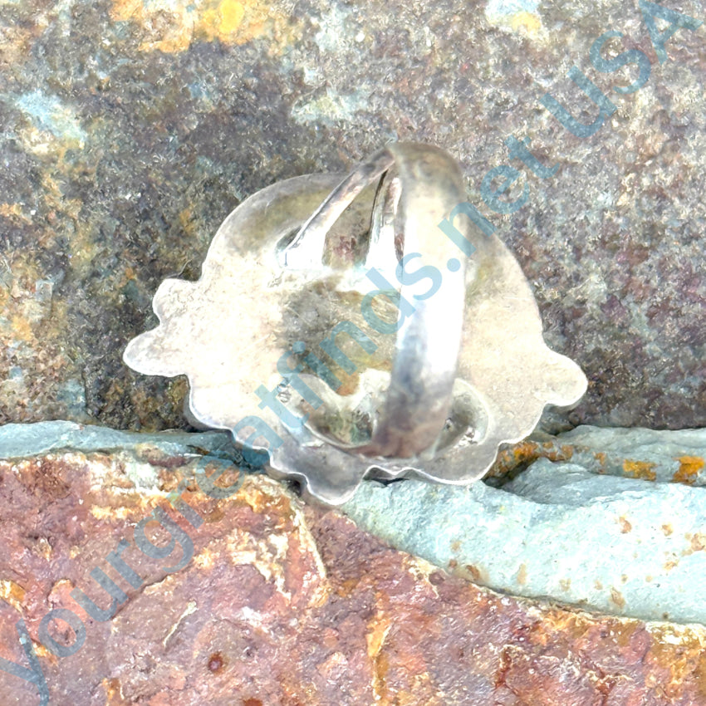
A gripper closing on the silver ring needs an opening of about 3.2 centimetres.
